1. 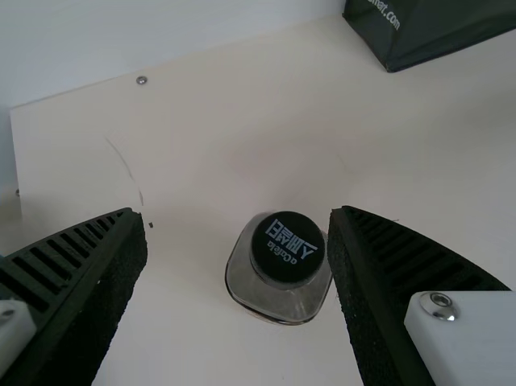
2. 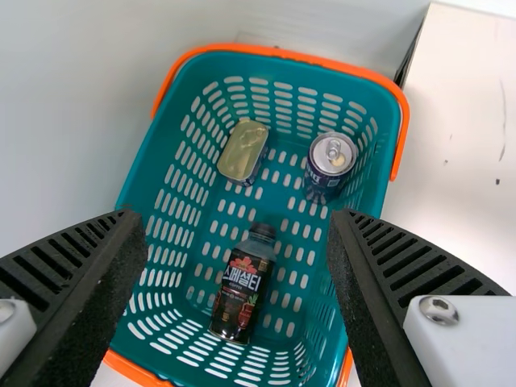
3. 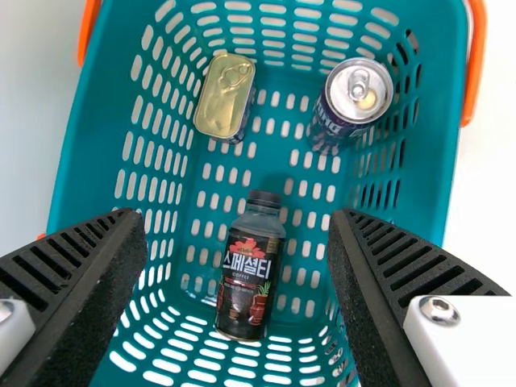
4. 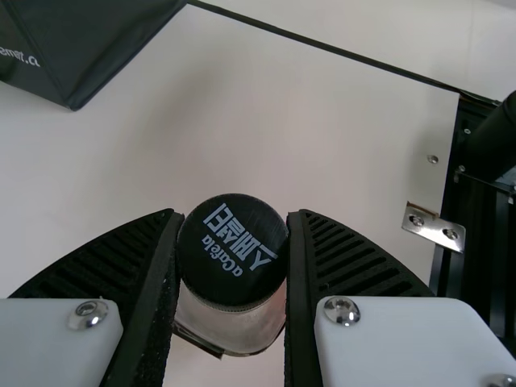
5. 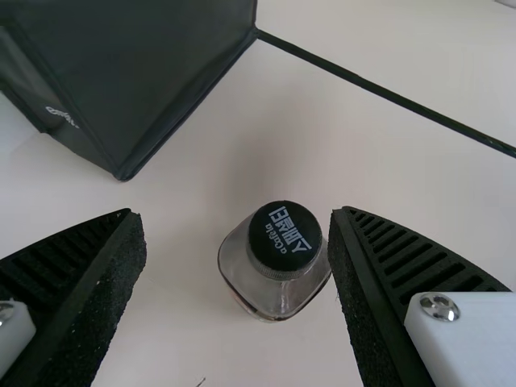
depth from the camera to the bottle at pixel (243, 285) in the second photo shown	16.5in
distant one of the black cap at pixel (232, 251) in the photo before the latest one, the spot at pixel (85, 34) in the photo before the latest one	the spot at pixel (85, 34) in the photo before the latest one
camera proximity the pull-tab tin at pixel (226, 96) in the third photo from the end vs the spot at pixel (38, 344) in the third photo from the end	the spot at pixel (38, 344) in the third photo from the end
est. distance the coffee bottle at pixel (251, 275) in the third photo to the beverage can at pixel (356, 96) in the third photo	8.0in
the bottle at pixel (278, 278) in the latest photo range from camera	6.4in
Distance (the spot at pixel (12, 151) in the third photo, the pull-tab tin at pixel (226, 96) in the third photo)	8.9in
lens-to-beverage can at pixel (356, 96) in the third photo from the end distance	10.0in
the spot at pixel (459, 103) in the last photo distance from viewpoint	16.4in
